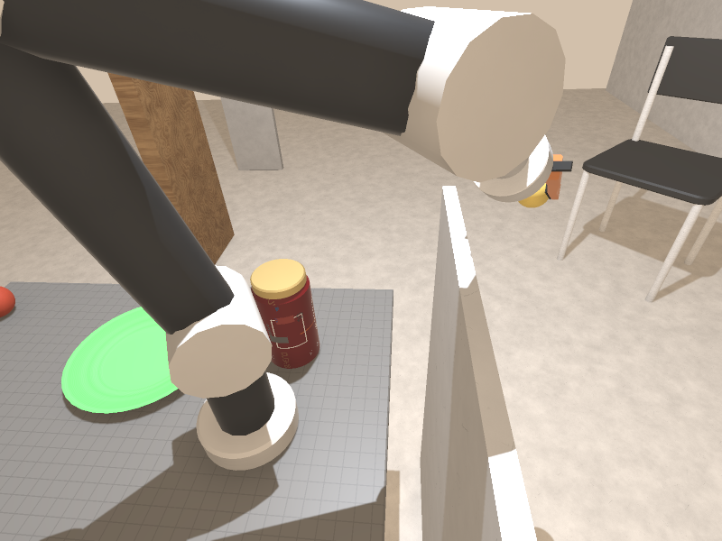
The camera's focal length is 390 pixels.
Pick the nearer of the jar near (286, 311) and the plate near (119, 366).
Answer: The jar is nearer.
Tell me whether the spot at pixel (128, 173) is closer to the camera than the spot at pixel (455, 308).
Answer: Yes
How much distance separates the camera from the spot at pixel (273, 531), in meters?
Answer: It's roughly 0.418 metres from the lens.
Let me know the depth of the spot at pixel (132, 356). In meters, please.
Answer: It's 0.620 metres away.
